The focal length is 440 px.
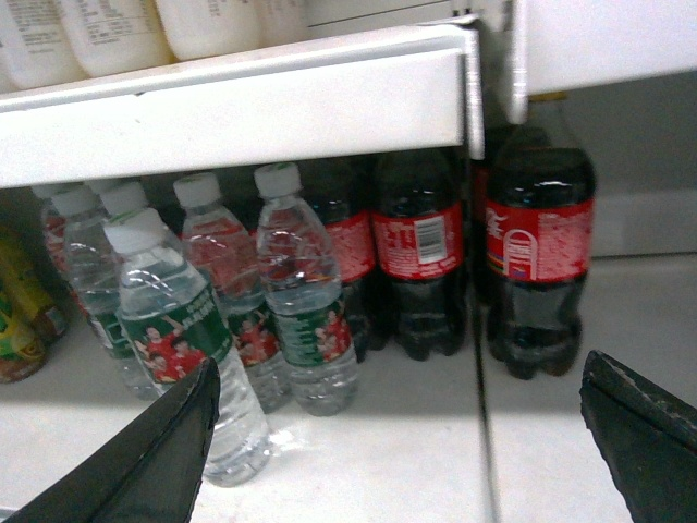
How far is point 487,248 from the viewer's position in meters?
0.360

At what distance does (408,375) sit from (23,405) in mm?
423

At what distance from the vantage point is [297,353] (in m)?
0.357

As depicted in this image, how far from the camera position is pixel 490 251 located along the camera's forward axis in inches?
13.80

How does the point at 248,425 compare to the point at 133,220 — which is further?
the point at 248,425

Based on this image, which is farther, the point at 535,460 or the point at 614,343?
the point at 614,343

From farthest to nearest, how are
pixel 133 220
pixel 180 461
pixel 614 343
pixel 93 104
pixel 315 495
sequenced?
pixel 614 343
pixel 315 495
pixel 133 220
pixel 93 104
pixel 180 461

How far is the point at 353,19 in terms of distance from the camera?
1.410 feet

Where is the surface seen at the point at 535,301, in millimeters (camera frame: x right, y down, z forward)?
(141, 23, 344)

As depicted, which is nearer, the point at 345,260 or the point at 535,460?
the point at 535,460

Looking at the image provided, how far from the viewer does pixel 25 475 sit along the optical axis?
0.391 m

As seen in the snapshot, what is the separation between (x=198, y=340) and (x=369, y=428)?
173 millimetres

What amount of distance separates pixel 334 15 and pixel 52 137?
349 mm

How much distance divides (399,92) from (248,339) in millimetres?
275

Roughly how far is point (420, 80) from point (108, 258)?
1.117 feet

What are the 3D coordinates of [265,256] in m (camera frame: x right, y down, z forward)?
(-0.070, -0.012, 0.333)

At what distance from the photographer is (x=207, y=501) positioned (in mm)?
336

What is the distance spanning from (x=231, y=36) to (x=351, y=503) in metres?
0.340

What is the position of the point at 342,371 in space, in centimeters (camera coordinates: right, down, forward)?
(-1.3, 8.6, 37.6)

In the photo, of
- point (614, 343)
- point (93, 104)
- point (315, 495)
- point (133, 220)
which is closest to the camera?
point (93, 104)

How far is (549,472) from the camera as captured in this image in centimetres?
30.3

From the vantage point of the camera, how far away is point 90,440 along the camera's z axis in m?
0.414

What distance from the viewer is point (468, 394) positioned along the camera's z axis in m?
0.391
